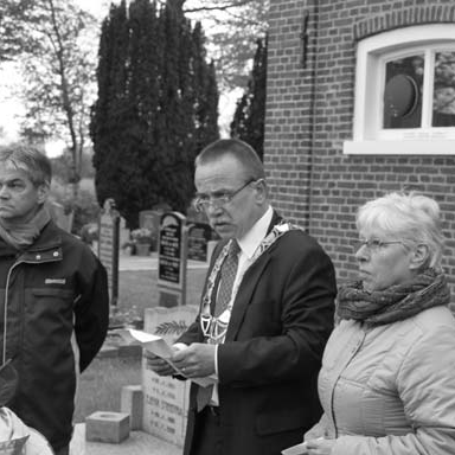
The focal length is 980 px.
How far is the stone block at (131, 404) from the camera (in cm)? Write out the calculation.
Endpoints: (131, 384), (131, 430)
True size ≈ 34.8 cm
Size in the image = 430 - 384 = 46 px
Distance = focal length · true size / size in the image = 980 · 34.8 / 46 = 741.4 cm
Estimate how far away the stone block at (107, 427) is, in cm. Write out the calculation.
Endpoints: (85, 427), (131, 427)
True size ≈ 33.3 cm
Size in the image = 131 - 85 = 46 px
Distance = focal length · true size / size in the image = 980 · 33.3 / 46 = 709.4 cm
